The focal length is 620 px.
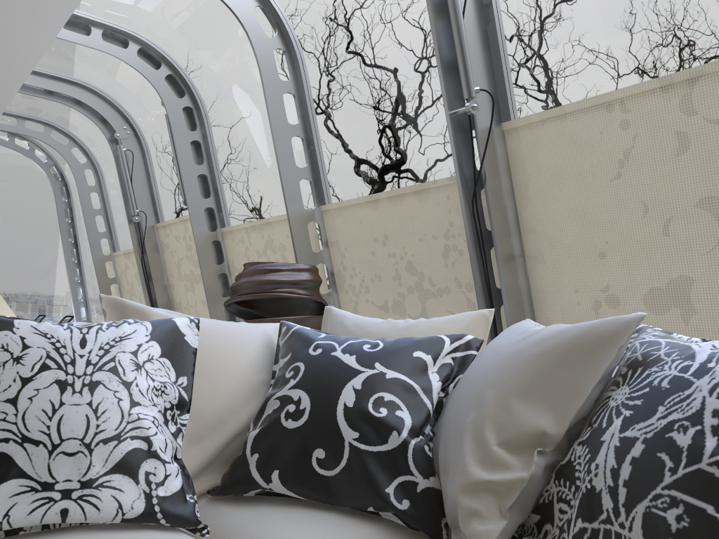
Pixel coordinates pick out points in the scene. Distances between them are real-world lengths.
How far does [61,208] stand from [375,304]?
6.66 m

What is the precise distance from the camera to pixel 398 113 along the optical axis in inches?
144

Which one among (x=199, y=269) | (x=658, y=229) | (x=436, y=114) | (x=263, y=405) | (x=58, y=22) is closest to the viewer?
(x=263, y=405)

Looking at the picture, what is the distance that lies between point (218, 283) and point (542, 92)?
3.56 meters

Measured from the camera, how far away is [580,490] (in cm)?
107

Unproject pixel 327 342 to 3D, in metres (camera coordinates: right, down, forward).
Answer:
(-0.08, 0.19, 1.62)

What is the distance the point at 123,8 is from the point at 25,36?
0.73 meters

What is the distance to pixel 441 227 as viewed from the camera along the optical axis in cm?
347

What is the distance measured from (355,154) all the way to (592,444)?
10.3ft

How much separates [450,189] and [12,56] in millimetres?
3737

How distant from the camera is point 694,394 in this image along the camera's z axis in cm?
99

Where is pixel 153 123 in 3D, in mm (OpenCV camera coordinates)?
(-2066, -1468, 6243)

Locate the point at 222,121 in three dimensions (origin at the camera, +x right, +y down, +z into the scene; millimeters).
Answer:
(-1158, -1247, 5254)

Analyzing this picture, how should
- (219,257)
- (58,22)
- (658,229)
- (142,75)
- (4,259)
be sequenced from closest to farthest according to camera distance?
(658,229) → (58,22) → (142,75) → (219,257) → (4,259)

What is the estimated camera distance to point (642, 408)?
104 cm

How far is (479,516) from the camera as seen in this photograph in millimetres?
1152

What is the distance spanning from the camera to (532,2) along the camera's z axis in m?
2.85

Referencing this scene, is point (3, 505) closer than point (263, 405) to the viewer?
Yes

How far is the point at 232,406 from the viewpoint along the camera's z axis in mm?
1583

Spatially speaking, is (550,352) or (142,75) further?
(142,75)

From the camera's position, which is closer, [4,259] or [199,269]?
[199,269]

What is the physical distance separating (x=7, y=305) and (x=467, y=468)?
9501 mm

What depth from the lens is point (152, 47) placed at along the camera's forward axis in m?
5.20
